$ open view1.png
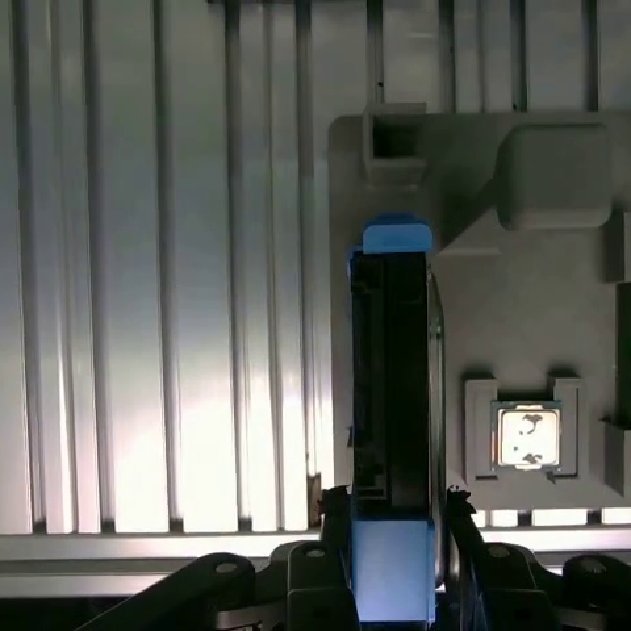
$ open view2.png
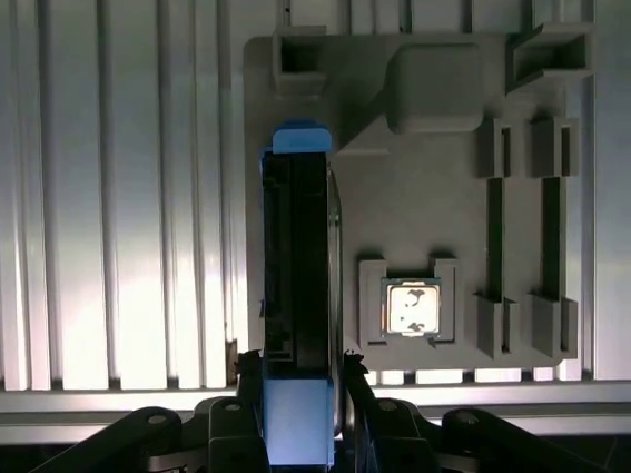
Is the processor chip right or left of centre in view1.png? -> right
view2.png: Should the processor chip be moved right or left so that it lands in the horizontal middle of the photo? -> left
